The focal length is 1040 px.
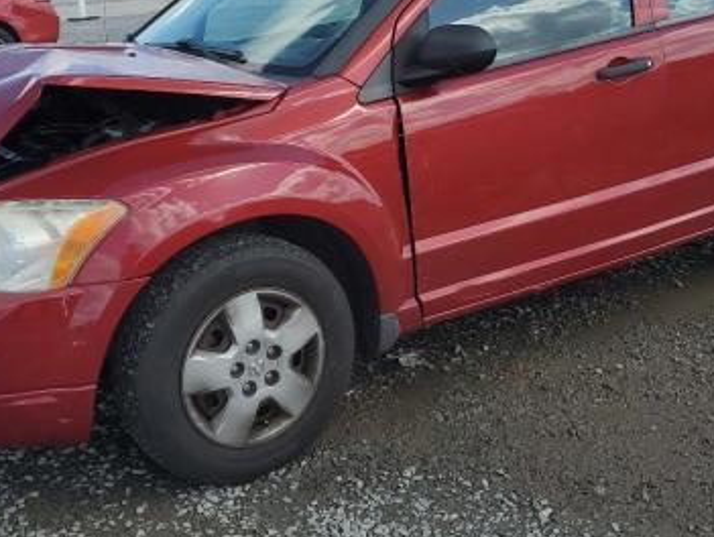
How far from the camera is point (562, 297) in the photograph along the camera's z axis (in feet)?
14.4

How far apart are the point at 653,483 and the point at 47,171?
6.23 ft

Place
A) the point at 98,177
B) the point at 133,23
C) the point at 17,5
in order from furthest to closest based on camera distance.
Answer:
the point at 133,23, the point at 17,5, the point at 98,177

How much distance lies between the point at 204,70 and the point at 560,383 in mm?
1621

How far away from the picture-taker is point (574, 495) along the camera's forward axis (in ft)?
9.77

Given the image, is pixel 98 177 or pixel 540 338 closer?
pixel 98 177

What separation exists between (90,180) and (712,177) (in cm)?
243

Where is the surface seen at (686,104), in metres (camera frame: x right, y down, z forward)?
(1.22, -0.61, 3.81)

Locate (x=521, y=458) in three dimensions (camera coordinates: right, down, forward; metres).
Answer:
(0.50, 0.57, 3.18)

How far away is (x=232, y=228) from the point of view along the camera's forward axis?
2962 mm

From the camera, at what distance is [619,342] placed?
394 centimetres

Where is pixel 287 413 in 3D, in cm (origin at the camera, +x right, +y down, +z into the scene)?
(-20, 43, 310)

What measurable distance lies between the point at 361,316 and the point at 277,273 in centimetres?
46

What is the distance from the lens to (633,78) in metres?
3.64

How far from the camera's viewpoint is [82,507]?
120 inches

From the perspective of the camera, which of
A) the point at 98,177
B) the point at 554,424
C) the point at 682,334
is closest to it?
the point at 98,177

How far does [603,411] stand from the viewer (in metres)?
3.44

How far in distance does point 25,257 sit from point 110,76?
20.5 inches

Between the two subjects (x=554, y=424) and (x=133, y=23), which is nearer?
(x=554, y=424)

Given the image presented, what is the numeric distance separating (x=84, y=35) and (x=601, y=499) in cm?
1372

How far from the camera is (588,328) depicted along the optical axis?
13.4ft

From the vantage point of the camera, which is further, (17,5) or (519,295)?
(17,5)

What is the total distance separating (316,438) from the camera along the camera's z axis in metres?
3.26
